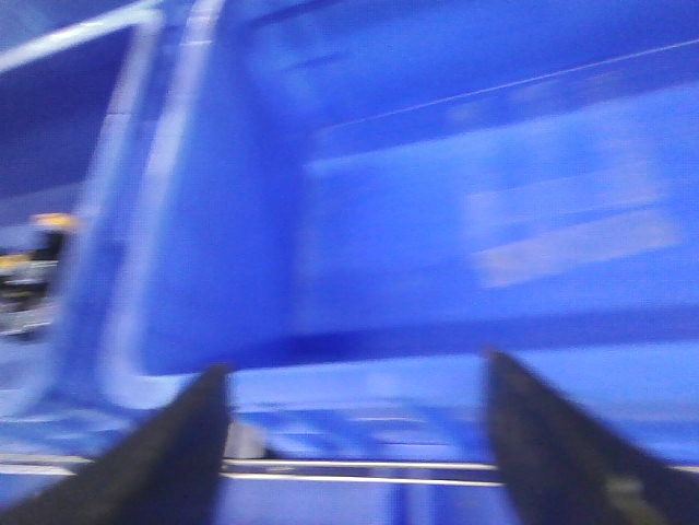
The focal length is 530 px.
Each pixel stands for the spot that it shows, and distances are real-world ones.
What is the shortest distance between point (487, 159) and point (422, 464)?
23.6 cm

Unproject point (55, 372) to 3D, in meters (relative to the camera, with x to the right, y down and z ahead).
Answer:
(-0.160, 0.065, 0.289)

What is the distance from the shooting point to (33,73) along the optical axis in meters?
0.47

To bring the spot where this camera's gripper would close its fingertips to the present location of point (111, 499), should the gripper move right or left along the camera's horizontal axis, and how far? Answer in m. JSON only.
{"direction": "left", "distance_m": 0.031}

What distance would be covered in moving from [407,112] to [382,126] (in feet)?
0.08

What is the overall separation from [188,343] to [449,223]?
0.21 metres

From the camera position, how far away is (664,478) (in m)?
0.07

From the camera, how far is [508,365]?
10.5cm

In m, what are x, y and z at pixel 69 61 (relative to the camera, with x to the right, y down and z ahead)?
(-0.240, -0.160, 0.456)

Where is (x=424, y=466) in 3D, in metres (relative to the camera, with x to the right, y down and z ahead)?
(0.042, 0.128, 0.320)

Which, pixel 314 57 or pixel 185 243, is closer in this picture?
pixel 185 243

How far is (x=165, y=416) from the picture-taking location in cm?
9.0

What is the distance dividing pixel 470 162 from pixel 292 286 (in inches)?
6.81

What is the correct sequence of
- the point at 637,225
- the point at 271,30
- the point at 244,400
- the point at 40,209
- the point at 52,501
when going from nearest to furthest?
the point at 52,501 → the point at 244,400 → the point at 637,225 → the point at 271,30 → the point at 40,209

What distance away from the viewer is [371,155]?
0.47 meters

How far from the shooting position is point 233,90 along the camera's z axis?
1.274ft

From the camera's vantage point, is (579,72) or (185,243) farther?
(579,72)

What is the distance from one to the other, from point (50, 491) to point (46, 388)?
252 mm

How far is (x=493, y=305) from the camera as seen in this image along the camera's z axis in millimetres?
363

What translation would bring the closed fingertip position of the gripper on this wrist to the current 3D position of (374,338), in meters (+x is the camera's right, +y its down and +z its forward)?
(0.014, 0.030, 0.264)

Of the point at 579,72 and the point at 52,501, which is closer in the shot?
the point at 52,501

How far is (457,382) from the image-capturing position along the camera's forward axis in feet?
0.61

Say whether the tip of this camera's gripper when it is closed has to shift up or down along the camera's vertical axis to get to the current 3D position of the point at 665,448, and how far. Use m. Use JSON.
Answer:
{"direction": "down", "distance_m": 0.052}

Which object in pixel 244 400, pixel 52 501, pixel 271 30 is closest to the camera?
pixel 52 501

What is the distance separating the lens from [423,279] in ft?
1.29

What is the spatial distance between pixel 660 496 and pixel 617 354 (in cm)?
11.7

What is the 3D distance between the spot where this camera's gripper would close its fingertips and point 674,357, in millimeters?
109
